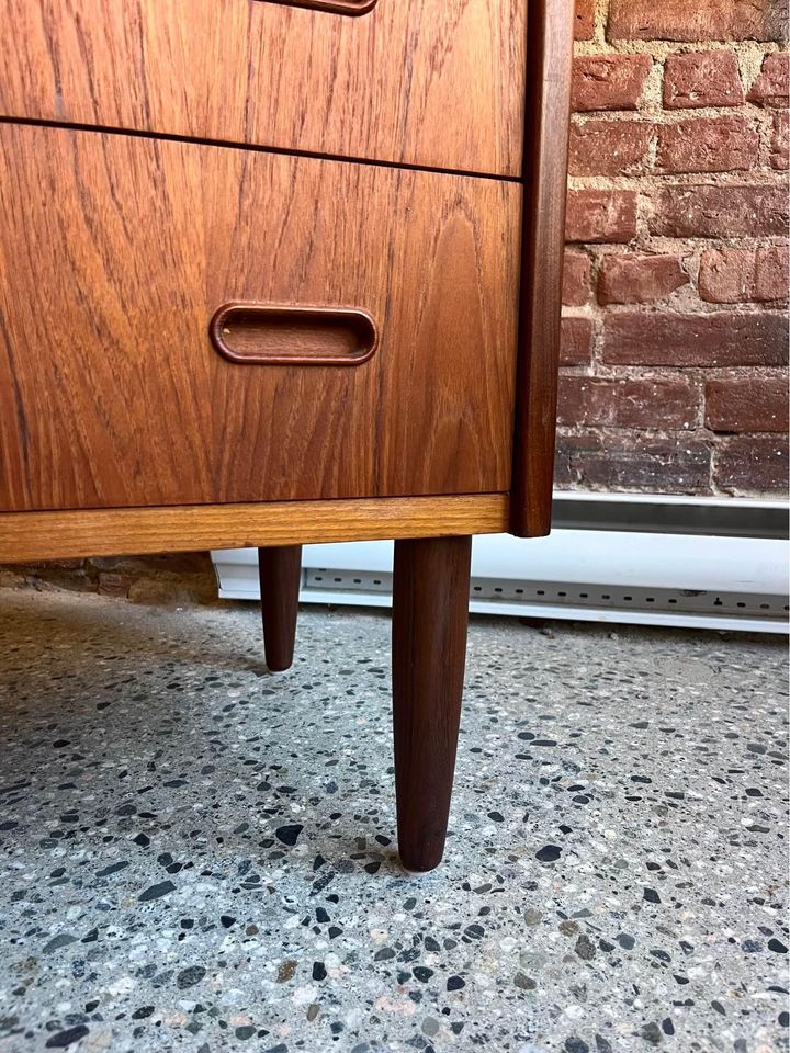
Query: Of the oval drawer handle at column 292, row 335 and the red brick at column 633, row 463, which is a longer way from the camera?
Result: the red brick
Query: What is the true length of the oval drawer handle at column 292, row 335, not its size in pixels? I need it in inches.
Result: 3.5 in
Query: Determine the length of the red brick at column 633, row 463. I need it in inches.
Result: 6.7 in
